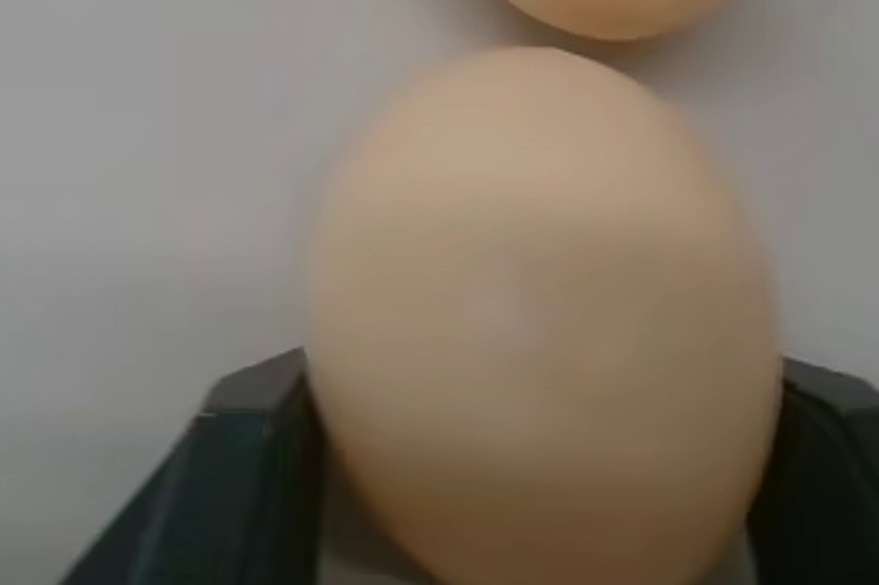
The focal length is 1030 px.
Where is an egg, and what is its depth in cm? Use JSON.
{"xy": [547, 365], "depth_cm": 7.4}
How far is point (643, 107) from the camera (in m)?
0.09
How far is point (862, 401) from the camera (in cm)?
8.1
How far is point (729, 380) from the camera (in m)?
0.08
